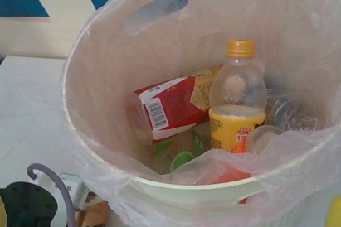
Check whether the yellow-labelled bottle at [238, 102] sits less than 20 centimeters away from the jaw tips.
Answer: Nope.
